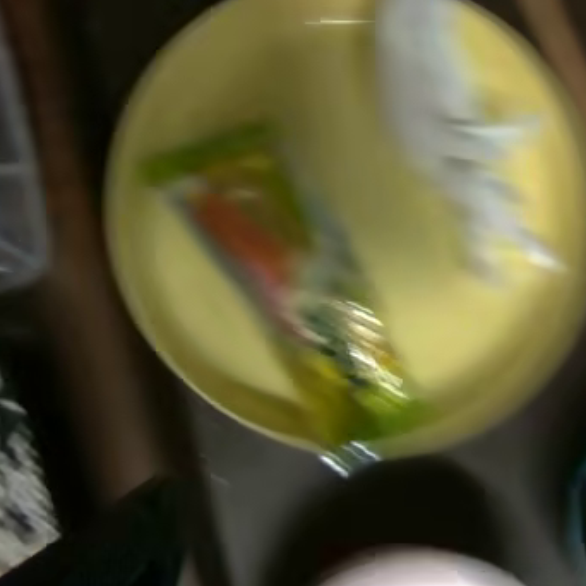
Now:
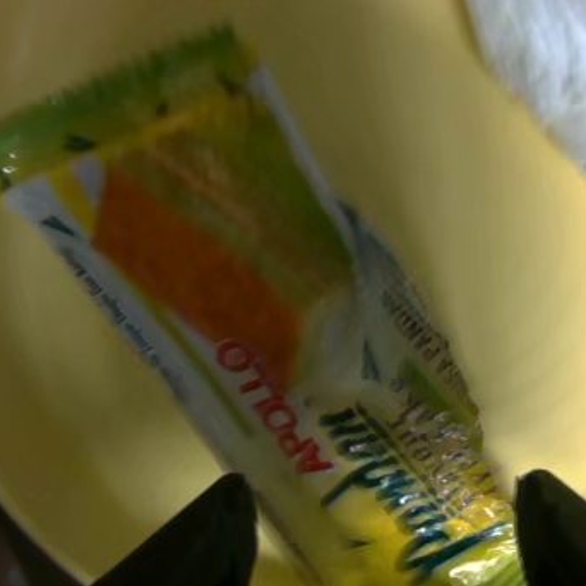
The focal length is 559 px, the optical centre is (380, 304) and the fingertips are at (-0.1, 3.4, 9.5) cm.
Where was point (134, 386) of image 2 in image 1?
[210, 292]
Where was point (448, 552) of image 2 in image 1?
[364, 392]
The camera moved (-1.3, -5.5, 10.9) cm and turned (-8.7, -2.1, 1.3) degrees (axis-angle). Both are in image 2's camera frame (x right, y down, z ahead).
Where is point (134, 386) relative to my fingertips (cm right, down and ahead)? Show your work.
In image 1: (210, 292)
Lens distortion: small
Without the rotation = (210, 292) rotated by (8.7, 2.1, -1.3) degrees = (229, 210)
Parallax in y = 210 - 386 = -176 px
Pixels from centre = 210 - 304 = -94 px
Depth = (focal length · move down - pixels from centre · move ahead) / parallax = (559 · (-5.5) - (-94) · 10.9) / (-176) = (-3074.5 - (-1024.6)) / (-176) = -2049.9 / (-176) = 11.6 cm
Right of the camera = (x - centre x) · depth / focal length = (134 - 380) · 11.6 / 559 = -5.1 cm
Down from the camera = (y - centre y) · depth / focal length = (386 - 304) · 11.6 / 559 = 1.7 cm
Offset = (right, down, depth) - fingertips = (-5.1, 1.7, 11.6) - (-0.1, 3.4, 9.5) = (-5.0, -1.7, 2.1) cm
Between the fingers? no
